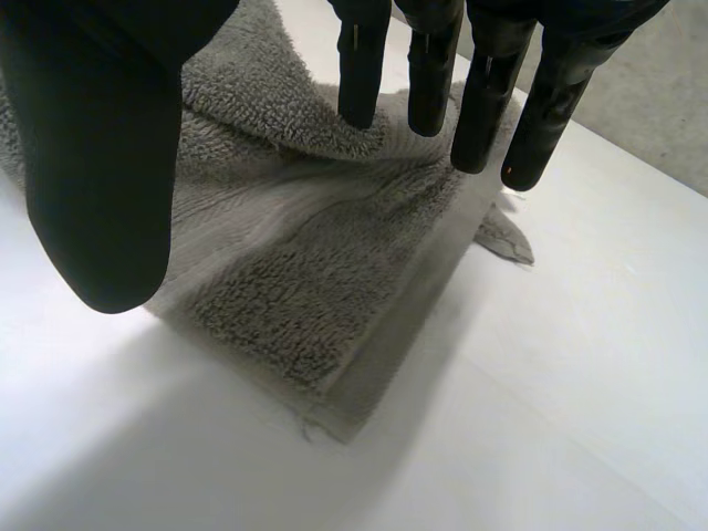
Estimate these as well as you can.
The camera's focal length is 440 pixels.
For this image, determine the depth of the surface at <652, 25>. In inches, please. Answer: approximately 20.3 in
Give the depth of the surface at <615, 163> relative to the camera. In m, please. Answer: approximately 0.531 m
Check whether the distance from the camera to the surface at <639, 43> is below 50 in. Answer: yep
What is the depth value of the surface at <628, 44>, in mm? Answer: approximately 534 mm
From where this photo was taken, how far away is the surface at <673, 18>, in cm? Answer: approximately 50.4 cm
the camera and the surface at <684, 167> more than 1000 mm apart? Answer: nope
